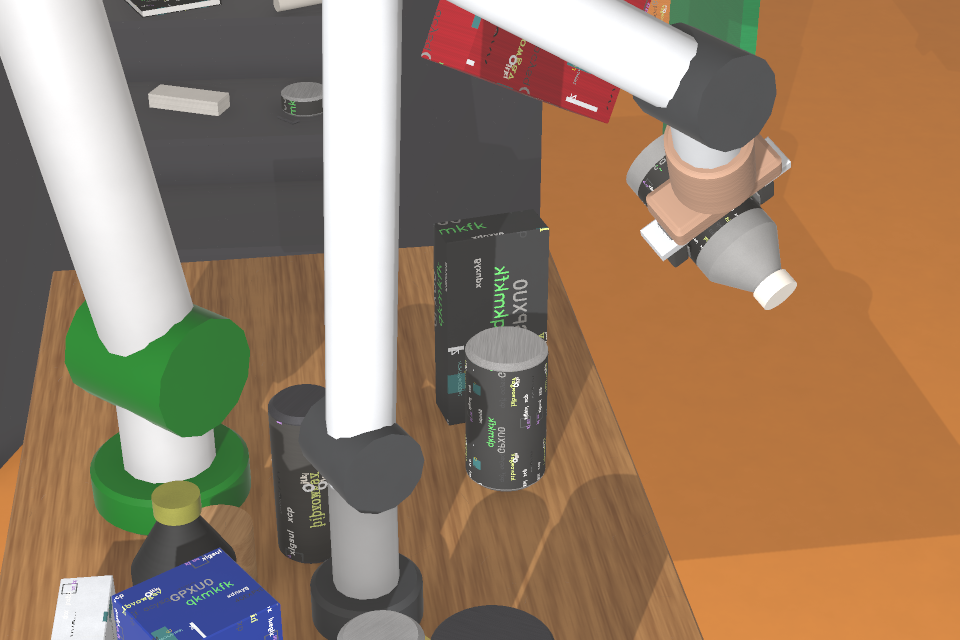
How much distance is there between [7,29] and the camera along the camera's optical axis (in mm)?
1039

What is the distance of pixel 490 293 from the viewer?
4.436ft

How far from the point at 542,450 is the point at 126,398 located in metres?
0.335

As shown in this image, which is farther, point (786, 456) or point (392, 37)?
point (786, 456)

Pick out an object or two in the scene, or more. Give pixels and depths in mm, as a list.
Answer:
- box (484, 290): 1349 mm

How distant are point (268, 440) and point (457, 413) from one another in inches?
6.43

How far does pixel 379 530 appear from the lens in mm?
1124

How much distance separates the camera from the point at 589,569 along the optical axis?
1.234 meters

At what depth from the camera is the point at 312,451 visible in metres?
1.109

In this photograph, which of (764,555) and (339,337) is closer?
(339,337)

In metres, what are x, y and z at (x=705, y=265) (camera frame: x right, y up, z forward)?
(0.166, 0.040, 1.191)

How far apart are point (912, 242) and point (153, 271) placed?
2.475 m

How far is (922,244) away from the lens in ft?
11.025

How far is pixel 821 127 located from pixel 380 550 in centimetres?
296.3

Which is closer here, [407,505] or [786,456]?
[407,505]

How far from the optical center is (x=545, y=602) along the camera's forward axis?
1.201 metres

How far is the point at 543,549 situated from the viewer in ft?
4.119

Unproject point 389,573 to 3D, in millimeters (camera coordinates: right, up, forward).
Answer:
(-64, -179, 1149)
